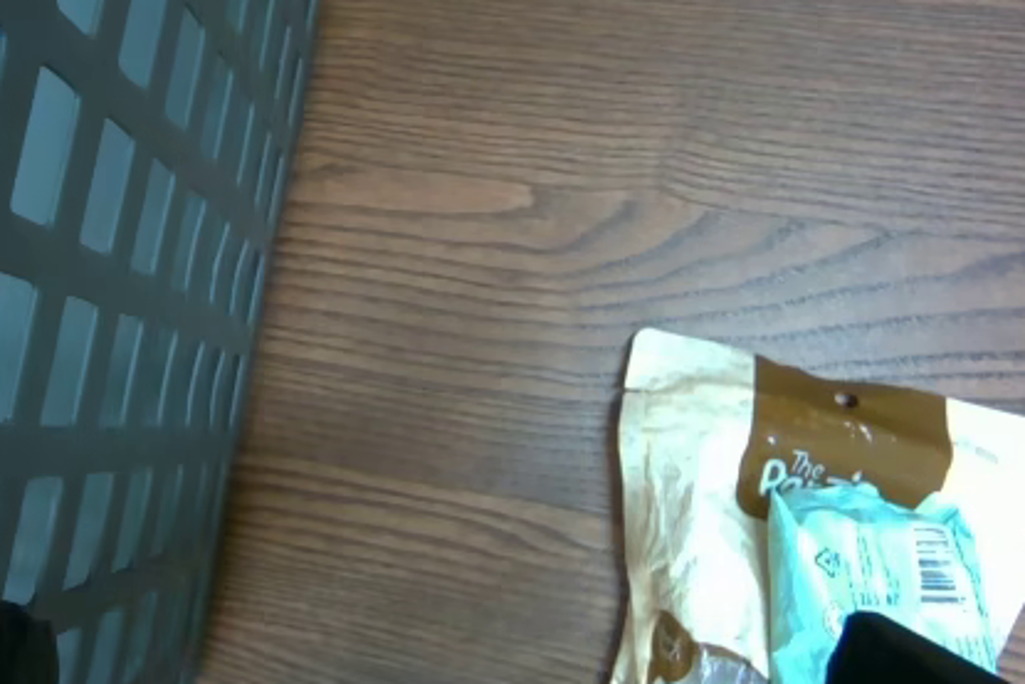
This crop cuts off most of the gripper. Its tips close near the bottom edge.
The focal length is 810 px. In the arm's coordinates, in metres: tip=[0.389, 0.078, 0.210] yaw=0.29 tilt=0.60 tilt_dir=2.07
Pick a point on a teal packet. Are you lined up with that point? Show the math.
Teal packet: pixel (870, 554)
Where the gripper would land if it went straight down: (500, 526)
Offset right in the image ≈ 0.116 m
Offset up in the image ≈ -0.003 m
Image right, in the arm's axes = (cos(yaw), sin(yaw)) = (cos(0.29), sin(0.29)) = (0.958, 0.286)
Image up, in the arm's axes = (-sin(yaw), cos(yaw)) = (-0.286, 0.958)
Move = offset right × image right + offset up × image up = 0.116 × (0.958, 0.286) + (-0.003) × (-0.286, 0.958) = (0.112, 0.030) m
Target = tip + move = (0.389, 0.078) + (0.112, 0.030) = (0.501, 0.108) m
Distance to move = √(0.112² + 0.030²) = 0.116 m
Lined up (within 0.02 m)? 0.116 ≥ 0.02, so no
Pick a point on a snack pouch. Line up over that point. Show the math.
Snack pouch: pixel (744, 430)
Where the gripper would land if it went straight down: (500, 526)
Offset right in the image ≈ 0.085 m
Offset up in the image ≈ 0.035 m
Image right, in the arm's axes = (cos(yaw), sin(yaw)) = (cos(0.29), sin(0.29)) = (0.958, 0.286)
Image up, in the arm's axes = (-sin(yaw), cos(yaw)) = (-0.286, 0.958)
Move = offset right × image right + offset up × image up = 0.085 × (0.958, 0.286) + 0.035 × (-0.286, 0.958) = (0.071, 0.058) m
Target = tip + move = (0.389, 0.078) + (0.071, 0.058) = (0.460, 0.136) m
Distance to move = √(0.071² + 0.058²) = 0.092 m
Lined up before moving (within 0.02 m)? 0.092 ≥ 0.02, so no
